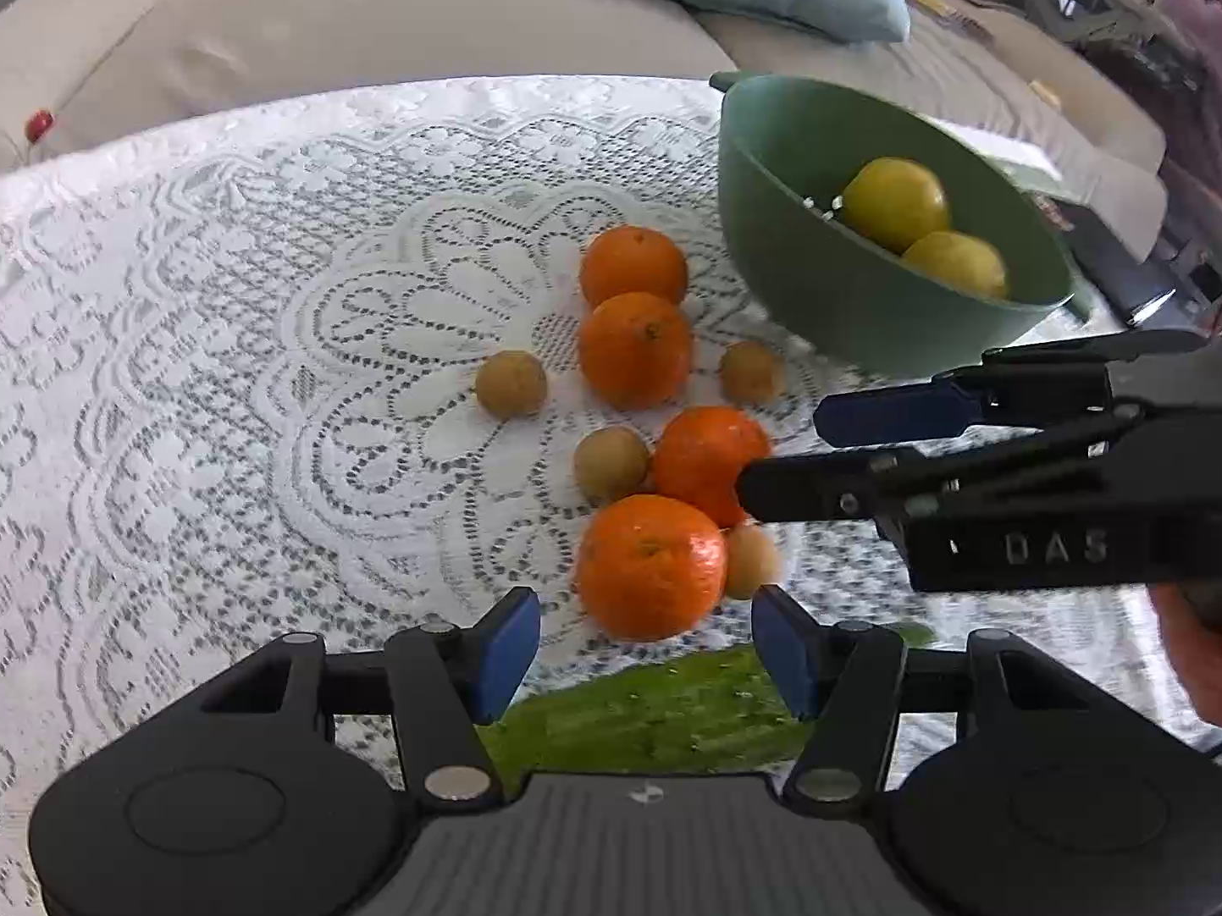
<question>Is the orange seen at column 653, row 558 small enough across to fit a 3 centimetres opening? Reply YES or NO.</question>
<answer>NO.</answer>
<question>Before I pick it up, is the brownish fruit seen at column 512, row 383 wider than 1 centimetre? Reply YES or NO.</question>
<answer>YES.</answer>
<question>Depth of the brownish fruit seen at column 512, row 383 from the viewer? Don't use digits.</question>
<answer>Twenty-three centimetres.</answer>
